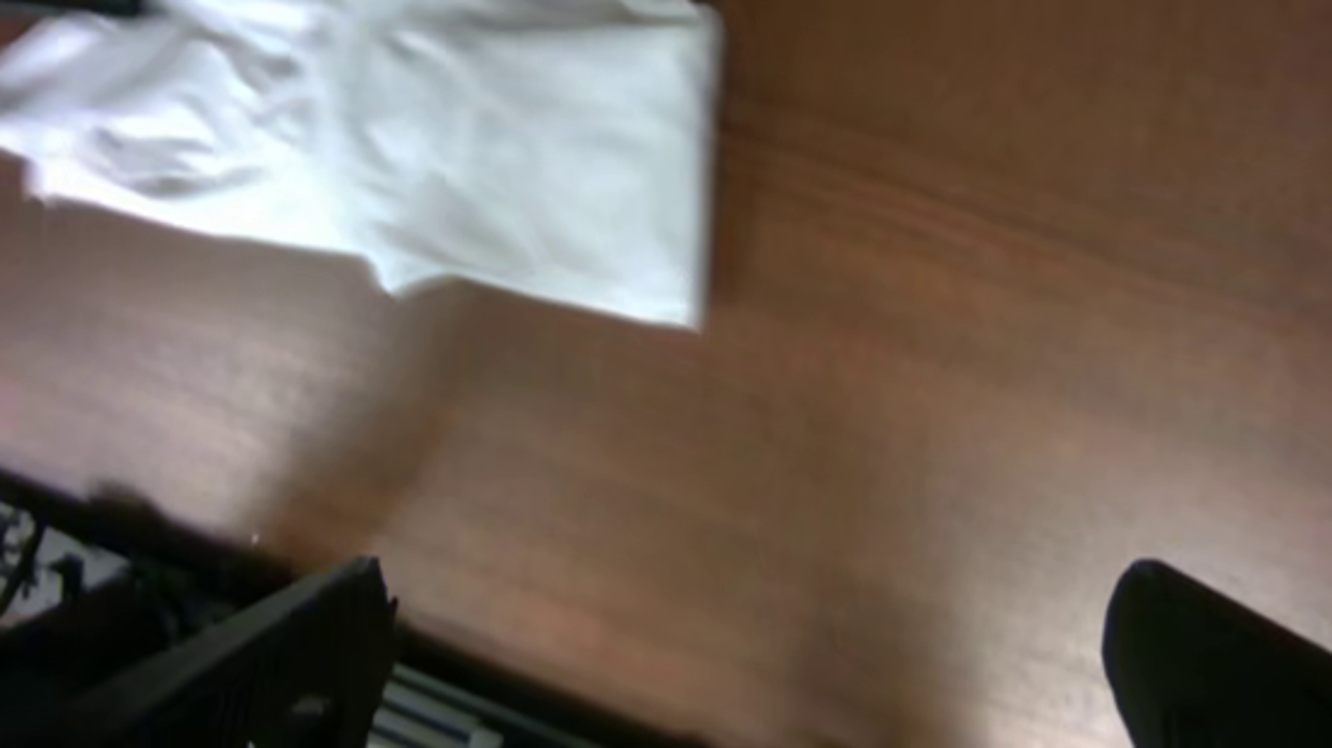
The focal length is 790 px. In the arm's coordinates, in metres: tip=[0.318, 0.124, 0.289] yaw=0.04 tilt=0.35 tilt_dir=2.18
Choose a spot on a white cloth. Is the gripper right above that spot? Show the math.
White cloth: at (403, 93)
Where the gripper would land: (871, 301)
Offset right in the image ≈ -0.241 m
Offset up in the image ≈ 0.105 m
Image right, in the arm's axes = (cos(yaw), sin(yaw)) = (cos(0.04), sin(0.04)) = (0.999, 0.040)
Image up, in the arm's axes = (-sin(yaw), cos(yaw)) = (-0.040, 0.999)
Move = offset right × image right + offset up × image up = -0.241 × (0.999, 0.040) + 0.105 × (-0.040, 0.999) = (-0.245, 0.095) m
Goal = tip + move = (0.318, 0.124) + (-0.245, 0.095) = (0.073, 0.219) m
Length of the move = √((-0.245)² + 0.095²) = 0.263 m
Lined up (within 0.02 m)? 0.263 ≥ 0.02, so no
